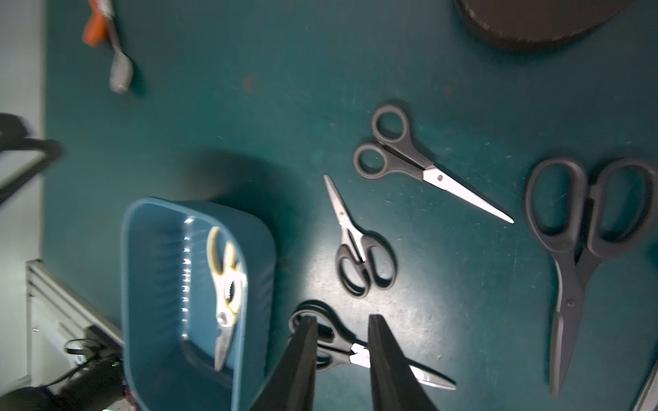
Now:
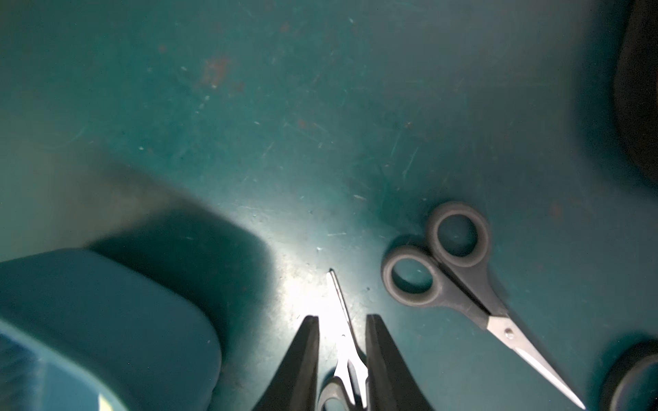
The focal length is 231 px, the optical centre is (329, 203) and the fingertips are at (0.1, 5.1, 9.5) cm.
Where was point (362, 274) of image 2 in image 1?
[344, 170]
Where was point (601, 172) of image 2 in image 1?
[471, 54]
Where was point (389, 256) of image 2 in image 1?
[354, 152]
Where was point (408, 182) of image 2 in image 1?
[357, 105]
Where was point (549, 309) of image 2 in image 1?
[465, 155]
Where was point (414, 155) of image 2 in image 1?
[356, 87]
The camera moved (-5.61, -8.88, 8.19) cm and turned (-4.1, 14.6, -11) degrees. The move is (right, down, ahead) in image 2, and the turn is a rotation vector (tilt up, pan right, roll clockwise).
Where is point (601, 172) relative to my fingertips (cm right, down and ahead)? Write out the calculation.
Same point in image 1: (471, 54)
Lens distortion: small
Corrected for the turn = (471, 54) rotated by (4.1, -14.6, 11) degrees = (428, 73)
Shift in x = 428 − 601 = -173 px
Pixels from centre = 428 − 329 = 99 px
Depth = (focal length × move right − pixels from centre × move ahead) / shift = (231 × (-5.61) − 99 × 8.19) / (-173) = (-1295.91 − 810.81) / (-173) = -2106.72 / (-173) = 12.2 cm
Right of the camera = (x − centre x) × depth / focal length = (601 − 329) × 12.2 / 231 = 14.4 cm
Down from the camera = (y − centre y) × depth / focal length = (172 − 203) × 12.2 / 231 = -1.6 cm
From the fingertips = (right, down, depth) − fingertips = (14.4, -1.6, 12.2) − (0.1, 5.1, 9.5) = (14.3, -6.7, 2.7) cm
Between the fingers? no
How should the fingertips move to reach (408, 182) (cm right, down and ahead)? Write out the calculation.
Same point in image 1: (357, 105)
Lens distortion: small, but non-square pixels can throw off triangulation
Depth by eye ≈ 13.1 cm
Right of the camera = (x − centre x) × depth / focal length = (408 − 329) × 13.1 / 231 = 4.5 cm
Down from the camera = (y − centre y) × depth / focal length = (182 − 203) × 13.1 / 231 = -1.2 cm
From the fingertips = (right, down, depth) − fingertips = (4.5, -1.2, 13.1) − (0.1, 5.1, 9.5) = (4.4, -6.3, 3.6) cm
Between the fingers? no
